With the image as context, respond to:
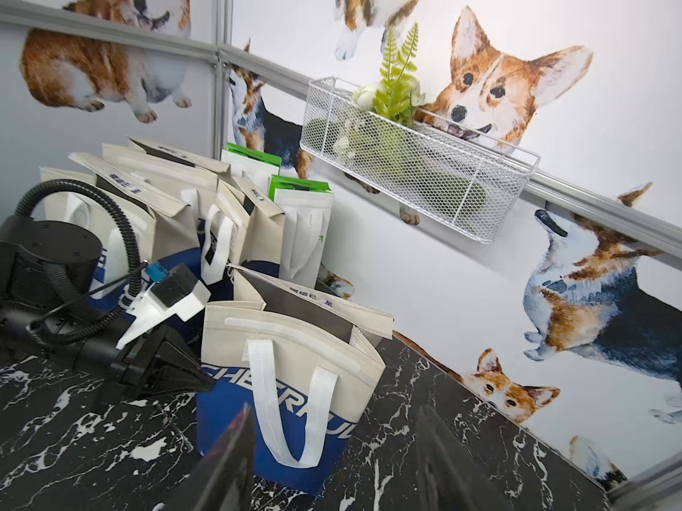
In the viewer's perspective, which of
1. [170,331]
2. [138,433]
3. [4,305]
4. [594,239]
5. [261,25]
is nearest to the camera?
[4,305]

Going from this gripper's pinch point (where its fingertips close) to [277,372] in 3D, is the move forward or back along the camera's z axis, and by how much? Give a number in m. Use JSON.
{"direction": "forward", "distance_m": 0.195}

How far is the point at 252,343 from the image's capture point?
0.924 feet

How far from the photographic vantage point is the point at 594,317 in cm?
49.2

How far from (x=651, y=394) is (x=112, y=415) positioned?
33.61 inches

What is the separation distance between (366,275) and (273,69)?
502 millimetres

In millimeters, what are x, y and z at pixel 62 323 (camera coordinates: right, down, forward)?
(-255, 59, 258)

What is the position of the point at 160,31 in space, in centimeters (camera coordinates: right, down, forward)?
(-39.9, -46.3, 63.3)

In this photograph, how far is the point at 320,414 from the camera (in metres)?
0.29

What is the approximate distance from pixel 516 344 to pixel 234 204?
58.3 centimetres

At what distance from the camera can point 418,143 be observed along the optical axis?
43.5 centimetres

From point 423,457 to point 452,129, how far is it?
1.820 feet

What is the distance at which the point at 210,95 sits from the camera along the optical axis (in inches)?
31.01

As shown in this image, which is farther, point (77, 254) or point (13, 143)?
point (13, 143)

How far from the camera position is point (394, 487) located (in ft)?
1.44

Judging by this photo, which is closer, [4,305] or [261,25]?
[4,305]

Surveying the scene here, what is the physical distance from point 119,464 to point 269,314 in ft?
1.04

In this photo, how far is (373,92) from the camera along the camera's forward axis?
439 millimetres

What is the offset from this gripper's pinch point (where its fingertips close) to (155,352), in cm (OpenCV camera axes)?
(-19.4, 4.3, 20.1)

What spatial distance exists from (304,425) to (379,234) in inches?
17.43

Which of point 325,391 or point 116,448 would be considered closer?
point 325,391

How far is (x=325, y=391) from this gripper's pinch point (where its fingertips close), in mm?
202

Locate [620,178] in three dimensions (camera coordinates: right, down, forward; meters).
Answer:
(0.412, -0.106, 0.427)

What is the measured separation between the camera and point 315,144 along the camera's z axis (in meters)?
0.55

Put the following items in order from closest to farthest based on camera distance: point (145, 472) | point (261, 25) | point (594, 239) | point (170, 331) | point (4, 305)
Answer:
point (4, 305)
point (170, 331)
point (145, 472)
point (594, 239)
point (261, 25)

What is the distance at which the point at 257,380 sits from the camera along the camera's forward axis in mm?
286

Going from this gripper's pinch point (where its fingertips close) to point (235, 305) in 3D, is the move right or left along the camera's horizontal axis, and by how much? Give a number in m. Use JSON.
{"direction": "left", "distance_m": 0.105}
